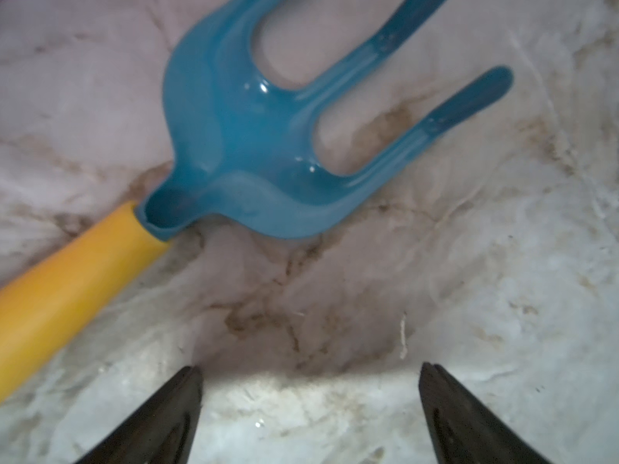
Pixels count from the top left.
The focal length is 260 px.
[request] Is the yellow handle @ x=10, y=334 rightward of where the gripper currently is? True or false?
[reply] False.
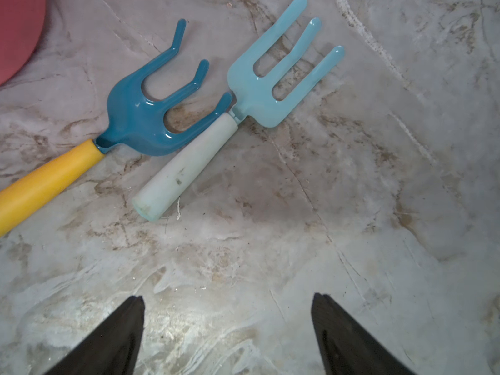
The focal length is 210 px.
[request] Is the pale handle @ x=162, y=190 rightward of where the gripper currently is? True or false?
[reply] False.
